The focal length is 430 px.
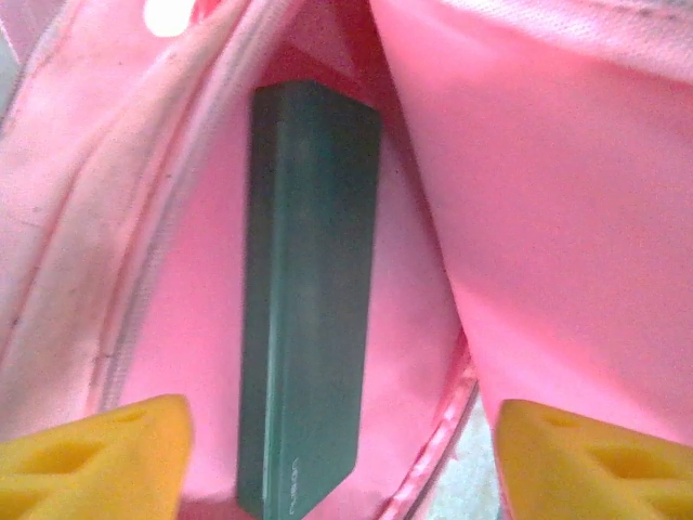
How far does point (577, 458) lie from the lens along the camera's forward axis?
66mm

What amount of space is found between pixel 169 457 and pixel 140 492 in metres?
0.011

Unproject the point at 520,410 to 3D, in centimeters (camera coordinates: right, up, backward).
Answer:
(3.5, -2.9, -8.3)

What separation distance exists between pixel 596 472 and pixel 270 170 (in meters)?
0.107

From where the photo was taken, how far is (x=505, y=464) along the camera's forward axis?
0.089 meters

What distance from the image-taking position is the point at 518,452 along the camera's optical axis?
0.083m

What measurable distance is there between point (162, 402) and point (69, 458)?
1.8 cm

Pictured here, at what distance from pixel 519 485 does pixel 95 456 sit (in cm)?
7.7

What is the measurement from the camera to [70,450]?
0.237ft

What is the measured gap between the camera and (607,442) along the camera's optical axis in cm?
7.1

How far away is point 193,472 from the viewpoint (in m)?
0.147

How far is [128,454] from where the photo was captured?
0.225 feet

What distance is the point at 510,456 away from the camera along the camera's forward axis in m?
0.087

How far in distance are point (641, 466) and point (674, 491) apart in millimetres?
12

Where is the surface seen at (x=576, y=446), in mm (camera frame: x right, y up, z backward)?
(39, -30, -69)

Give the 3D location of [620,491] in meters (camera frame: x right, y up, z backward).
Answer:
(0.038, -0.031, -0.057)

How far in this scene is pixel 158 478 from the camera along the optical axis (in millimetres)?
79
